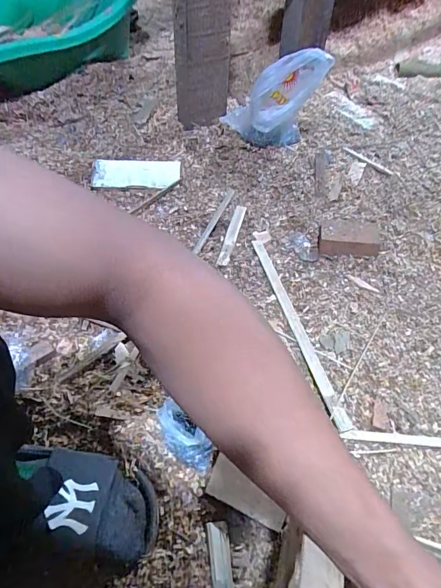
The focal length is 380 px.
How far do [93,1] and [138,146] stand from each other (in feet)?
1.27

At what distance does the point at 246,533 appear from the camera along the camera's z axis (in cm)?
47.4

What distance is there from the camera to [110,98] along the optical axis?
1.06 metres

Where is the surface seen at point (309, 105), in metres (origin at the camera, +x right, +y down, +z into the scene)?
(0.243, -0.515, 1.024)

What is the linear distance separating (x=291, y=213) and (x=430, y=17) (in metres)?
1.04

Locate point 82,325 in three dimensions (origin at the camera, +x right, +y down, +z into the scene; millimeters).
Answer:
(-234, 52, 658)

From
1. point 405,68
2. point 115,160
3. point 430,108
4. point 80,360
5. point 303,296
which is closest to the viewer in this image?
point 80,360

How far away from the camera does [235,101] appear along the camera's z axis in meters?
0.98

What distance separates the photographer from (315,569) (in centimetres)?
24.9

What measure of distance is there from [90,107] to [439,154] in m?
0.93

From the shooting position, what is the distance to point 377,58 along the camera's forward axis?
3.924 ft

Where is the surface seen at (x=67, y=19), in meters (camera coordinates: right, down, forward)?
(-0.431, -0.776, 1.069)

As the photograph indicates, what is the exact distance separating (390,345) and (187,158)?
592 mm

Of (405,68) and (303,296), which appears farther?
(405,68)

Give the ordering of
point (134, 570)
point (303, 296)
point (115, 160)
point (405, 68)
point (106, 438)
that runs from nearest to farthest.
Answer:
point (134, 570) → point (106, 438) → point (303, 296) → point (115, 160) → point (405, 68)

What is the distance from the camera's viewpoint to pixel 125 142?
94.8 cm

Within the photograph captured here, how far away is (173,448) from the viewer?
0.50 metres

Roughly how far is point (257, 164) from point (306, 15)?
393 millimetres

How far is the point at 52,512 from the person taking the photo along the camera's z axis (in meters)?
0.44

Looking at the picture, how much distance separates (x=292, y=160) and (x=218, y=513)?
0.74 m

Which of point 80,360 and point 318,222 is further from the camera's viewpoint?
point 318,222

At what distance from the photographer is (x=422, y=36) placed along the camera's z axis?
4.056ft

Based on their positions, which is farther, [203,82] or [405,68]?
[405,68]
